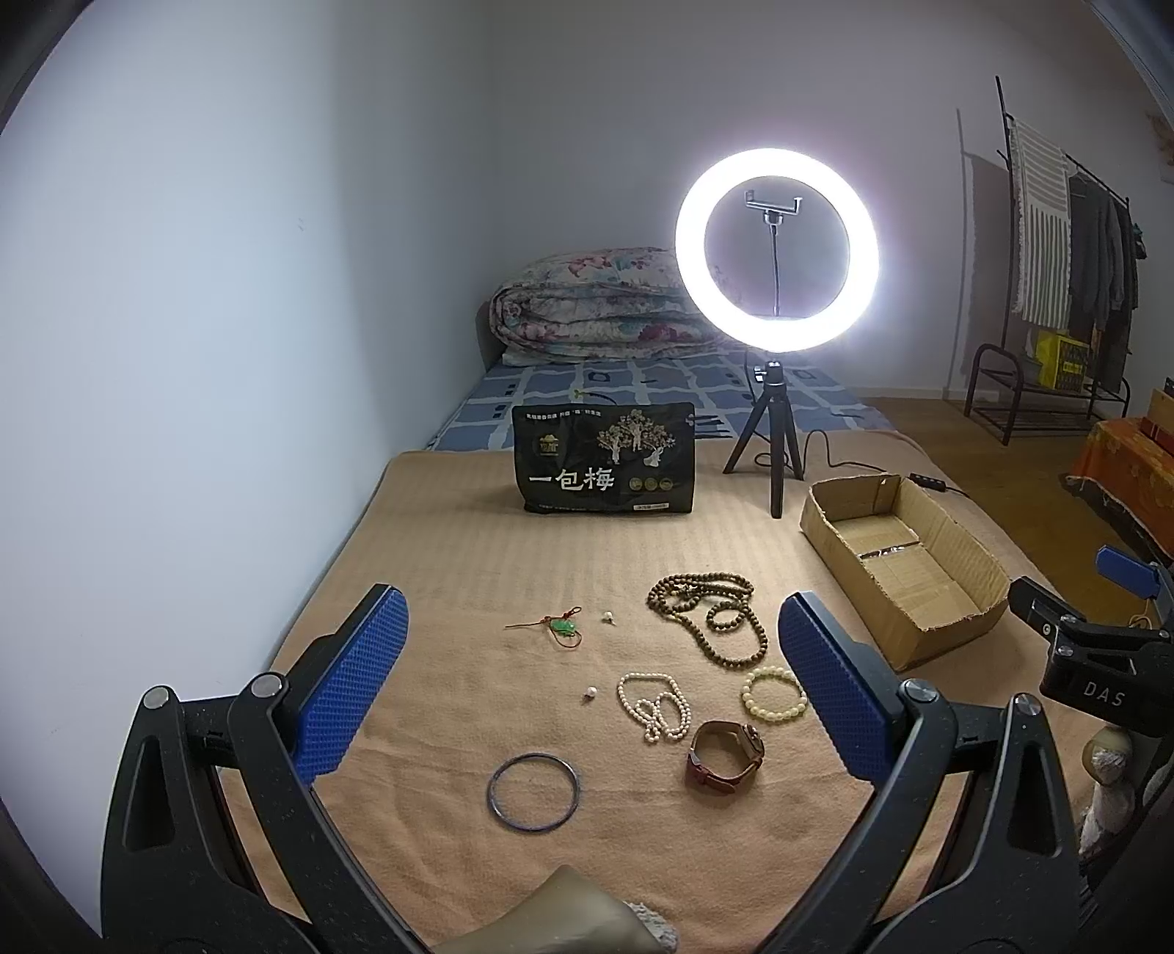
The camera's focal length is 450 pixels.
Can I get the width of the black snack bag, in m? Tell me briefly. The true width of the black snack bag is 0.143m.
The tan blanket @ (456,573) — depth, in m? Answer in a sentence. The tan blanket has a depth from the camera of 0.506m.
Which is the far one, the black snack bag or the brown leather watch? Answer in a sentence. Of the black snack bag and the brown leather watch, the one sitting further away is the black snack bag.
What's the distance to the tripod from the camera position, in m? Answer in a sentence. Seen from the camera, the tripod lies at a depth of 0.570m.
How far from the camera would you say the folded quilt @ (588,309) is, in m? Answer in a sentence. The estimated depth of the folded quilt from the camera is 1.259m.
